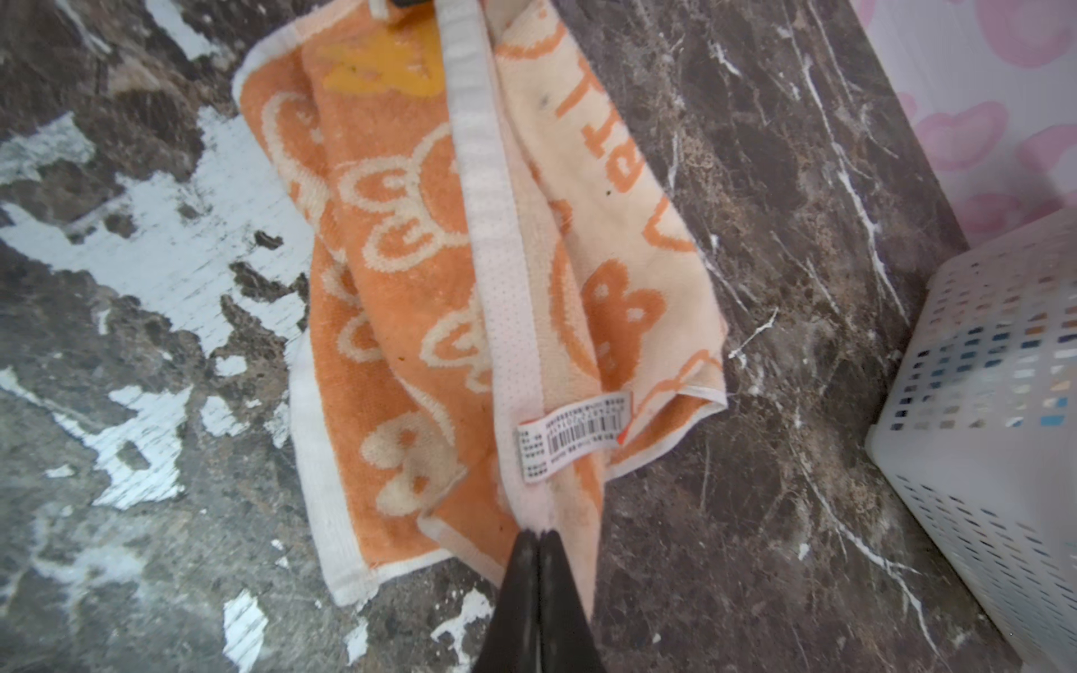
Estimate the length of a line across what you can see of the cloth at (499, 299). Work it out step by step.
Real size ~ 17.0 cm
Endpoints: (307, 333), (703, 265)
Size in the image = sqrt((703 - 307)**2 + (333 - 265)**2) = 402 px
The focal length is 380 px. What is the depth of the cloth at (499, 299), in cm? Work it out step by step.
Distance = focal length * real size / size in the image = 380 * 17.0 / 402 = 16.1 cm
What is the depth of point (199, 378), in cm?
13.3
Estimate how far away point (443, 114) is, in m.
0.137
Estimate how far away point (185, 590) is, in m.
0.127
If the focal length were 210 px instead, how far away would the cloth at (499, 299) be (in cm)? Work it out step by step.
Distance = focal length * real size / size in the image = 210 * 17.0 / 402 = 8.9 cm
